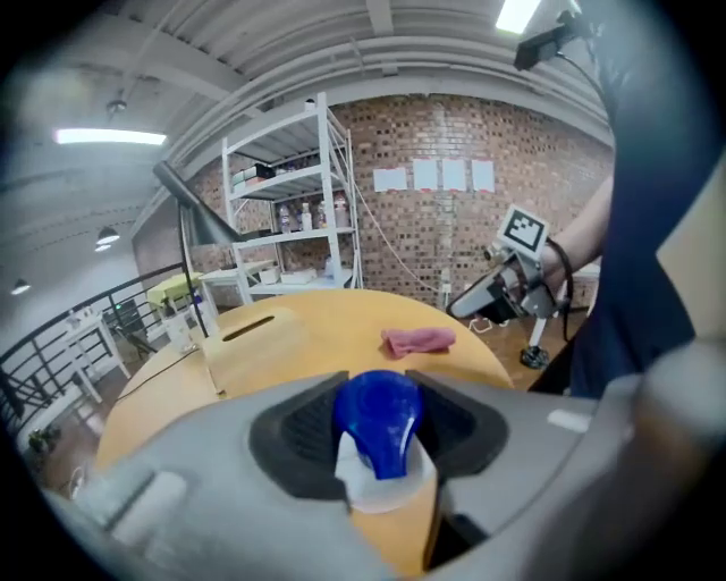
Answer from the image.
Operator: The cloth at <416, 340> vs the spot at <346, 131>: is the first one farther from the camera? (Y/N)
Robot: N.
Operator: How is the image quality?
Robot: Fisheye view, slightly soft, dark corners
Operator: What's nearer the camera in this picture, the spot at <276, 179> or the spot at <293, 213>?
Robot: The spot at <276, 179>.
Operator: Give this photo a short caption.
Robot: A gripper holds a blue-topped object over a round table in a brick-walled workshop.
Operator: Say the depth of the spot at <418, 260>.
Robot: 1.59 m.
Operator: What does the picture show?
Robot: A fisheye view from a gripper shows a round wooden table with a pink cloth and a lamp, a white shelf rack by a brick wall, and a person on the right with another device.
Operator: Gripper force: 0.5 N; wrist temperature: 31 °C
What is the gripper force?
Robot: The gripper force is 0.5 N.
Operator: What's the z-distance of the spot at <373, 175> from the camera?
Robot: 1.38 m.
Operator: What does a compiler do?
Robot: Translates source code into machine code
